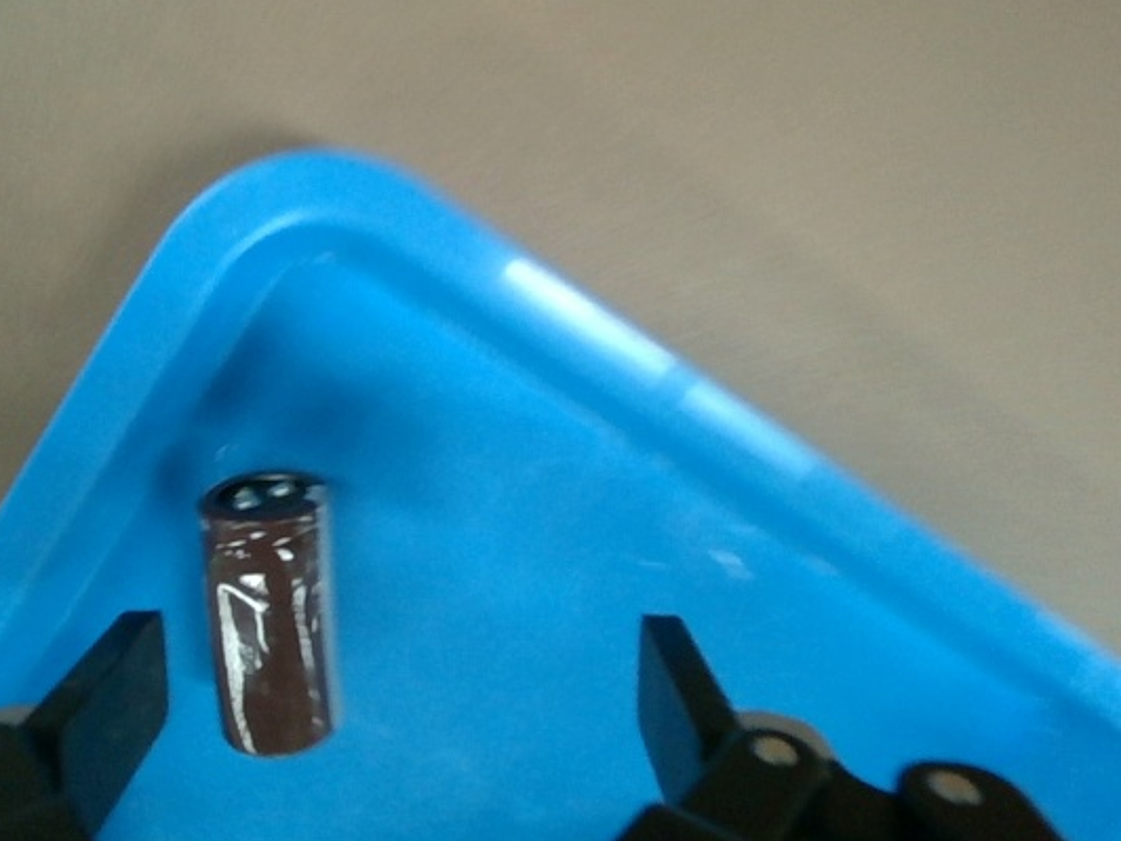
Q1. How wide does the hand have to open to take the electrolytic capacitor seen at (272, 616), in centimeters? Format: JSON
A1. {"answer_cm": 2.4}

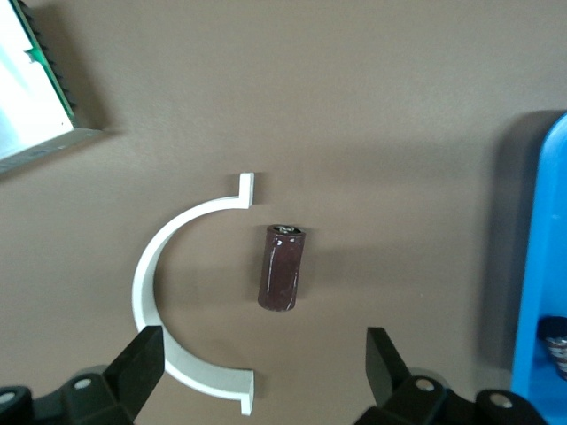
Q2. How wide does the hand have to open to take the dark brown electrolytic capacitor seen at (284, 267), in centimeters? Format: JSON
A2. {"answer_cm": 2.7}

